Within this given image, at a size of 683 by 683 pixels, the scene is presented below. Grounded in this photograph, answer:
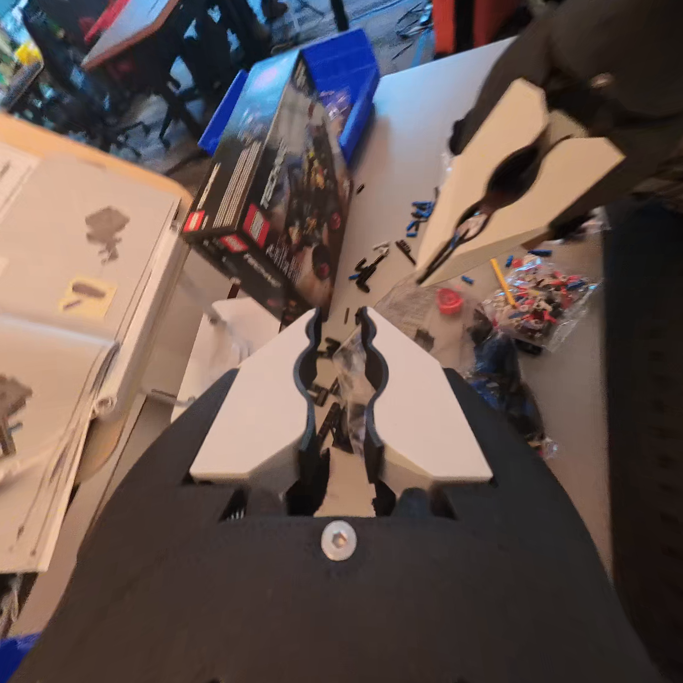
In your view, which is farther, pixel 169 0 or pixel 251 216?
pixel 169 0

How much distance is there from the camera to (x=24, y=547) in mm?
218

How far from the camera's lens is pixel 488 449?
0.225 ft

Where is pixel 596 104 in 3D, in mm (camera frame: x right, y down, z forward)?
(118, -110, 133)

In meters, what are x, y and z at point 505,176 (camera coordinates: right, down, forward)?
(0.093, -0.093, 0.162)

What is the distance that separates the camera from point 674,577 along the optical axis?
0.199 metres

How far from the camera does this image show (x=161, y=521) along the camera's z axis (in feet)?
0.181

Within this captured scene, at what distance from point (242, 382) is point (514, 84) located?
0.184 metres

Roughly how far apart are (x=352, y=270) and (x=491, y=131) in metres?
0.291

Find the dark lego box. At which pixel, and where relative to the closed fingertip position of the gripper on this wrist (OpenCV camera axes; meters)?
(281, 221), offset (-0.064, -0.111, 0.152)

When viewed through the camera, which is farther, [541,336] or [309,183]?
[309,183]

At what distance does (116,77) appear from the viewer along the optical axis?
2153mm

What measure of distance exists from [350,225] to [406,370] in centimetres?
41.7

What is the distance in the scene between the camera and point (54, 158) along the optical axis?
294mm

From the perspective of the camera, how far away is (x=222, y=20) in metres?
2.456

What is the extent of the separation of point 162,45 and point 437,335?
238.2cm

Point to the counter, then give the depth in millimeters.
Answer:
(399, 148), 485 millimeters

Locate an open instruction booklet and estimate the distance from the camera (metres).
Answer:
(81, 258), 0.276 metres

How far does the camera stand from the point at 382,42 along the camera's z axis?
195.0 centimetres

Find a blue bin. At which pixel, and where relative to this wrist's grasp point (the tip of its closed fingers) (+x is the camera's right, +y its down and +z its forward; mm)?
(343, 74), offset (4, -487, 387)

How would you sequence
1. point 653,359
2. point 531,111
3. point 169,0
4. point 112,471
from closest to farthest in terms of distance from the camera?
point 531,111 < point 653,359 < point 112,471 < point 169,0
